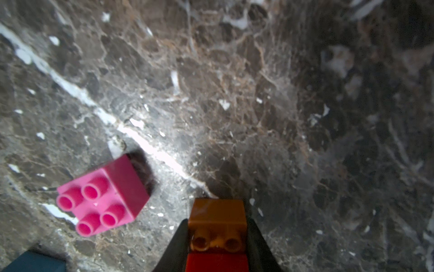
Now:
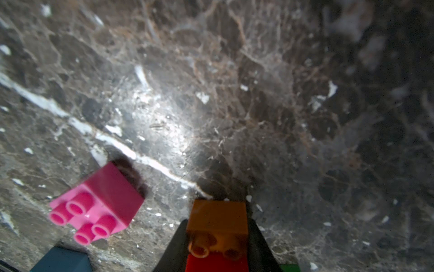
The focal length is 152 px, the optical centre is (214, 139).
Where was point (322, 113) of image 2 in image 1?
[318, 128]
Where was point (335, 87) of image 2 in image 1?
[328, 109]
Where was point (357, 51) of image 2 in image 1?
[343, 84]
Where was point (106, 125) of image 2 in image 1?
[130, 118]
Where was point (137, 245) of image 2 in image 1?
[129, 251]
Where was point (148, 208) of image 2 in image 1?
[151, 207]
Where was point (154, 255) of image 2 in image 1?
[145, 264]
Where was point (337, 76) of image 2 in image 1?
[329, 101]
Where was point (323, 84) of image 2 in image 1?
[319, 105]
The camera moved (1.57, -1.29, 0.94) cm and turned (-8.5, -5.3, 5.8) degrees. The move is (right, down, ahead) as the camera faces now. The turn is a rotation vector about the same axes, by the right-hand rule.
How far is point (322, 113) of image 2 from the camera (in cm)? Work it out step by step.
In image 1: (318, 128)
Lens distortion: small
Corrected for the turn = (318, 128) rotated by (8.5, 5.3, -5.8) degrees = (341, 91)
Shift in y = 91 − 113 = -22 px
Pixels from centre = 91 − 139 = -48 px
Depth = (focal length × move down − pixels from centre × move ahead) ÷ shift = (152 × (-1.29) − (-48) × 0.94) ÷ (-22) = (-196.08 − (-45.12)) ÷ (-22) = -150.96 ÷ (-22) = 6.9 cm
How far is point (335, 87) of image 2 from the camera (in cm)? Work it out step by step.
In image 1: (328, 109)
Lens distortion: small
Corrected for the turn = (328, 109) rotated by (8.5, 5.3, -5.8) degrees = (353, 67)
Shift in y = 67 − 87 = -20 px
Pixels from centre = 67 − 139 = -72 px
Depth = (focal length × move down − pixels from centre × move ahead) ÷ shift = (152 × (-1.29) − (-72) × 0.94) ÷ (-20) = (-196.08 − (-67.68)) ÷ (-20) = -128.4 ÷ (-20) = 6.4 cm
